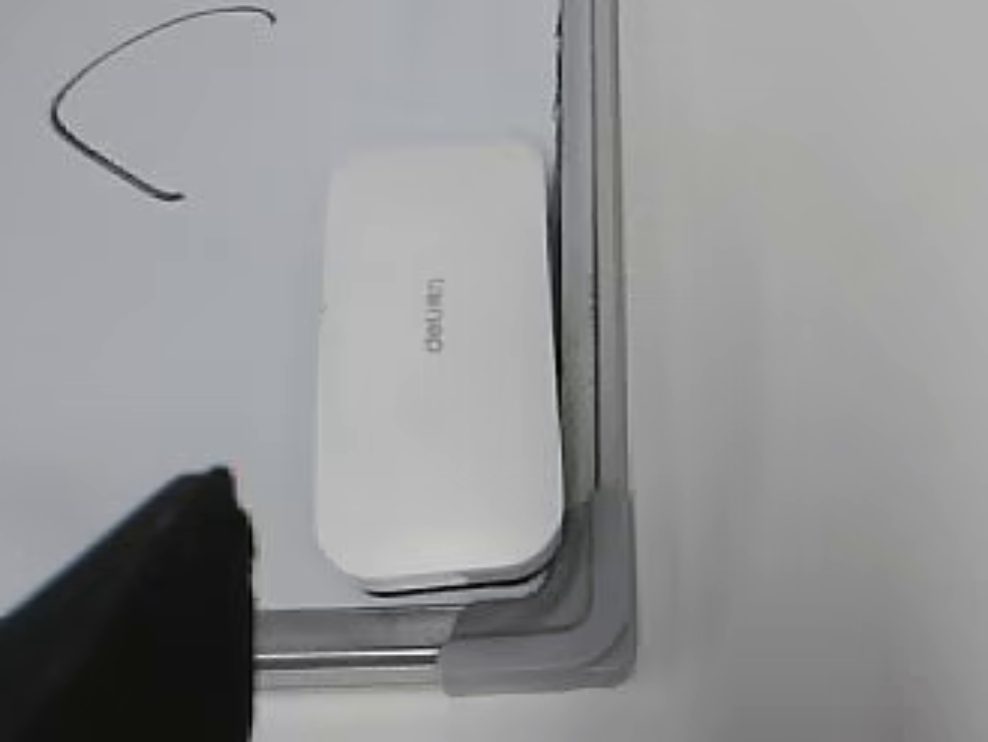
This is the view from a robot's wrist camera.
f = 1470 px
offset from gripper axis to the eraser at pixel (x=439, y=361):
Left: 4.5 centimetres; down: 11.0 centimetres.
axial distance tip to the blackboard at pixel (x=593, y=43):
34.0 centimetres.
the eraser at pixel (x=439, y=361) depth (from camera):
38.2 centimetres.
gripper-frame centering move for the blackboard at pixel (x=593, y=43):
Left: 0.5 centimetres; down: 5.5 centimetres.
